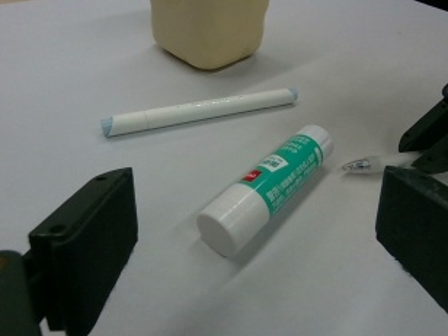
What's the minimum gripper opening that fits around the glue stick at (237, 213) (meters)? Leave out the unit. 0.023
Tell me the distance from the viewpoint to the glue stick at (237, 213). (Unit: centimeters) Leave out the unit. 14.7
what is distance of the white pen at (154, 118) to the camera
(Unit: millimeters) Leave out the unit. 211
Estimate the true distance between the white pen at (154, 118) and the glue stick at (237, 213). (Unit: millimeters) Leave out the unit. 99
